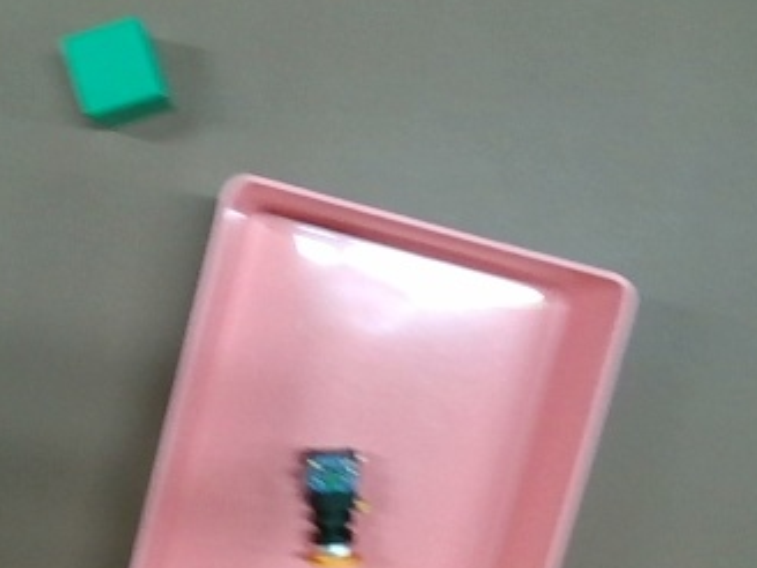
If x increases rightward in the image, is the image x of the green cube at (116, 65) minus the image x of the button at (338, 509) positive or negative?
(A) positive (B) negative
B

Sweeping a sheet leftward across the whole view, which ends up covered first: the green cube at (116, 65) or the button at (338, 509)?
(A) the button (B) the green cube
A

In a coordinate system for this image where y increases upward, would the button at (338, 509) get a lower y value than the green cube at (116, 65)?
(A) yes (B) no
A

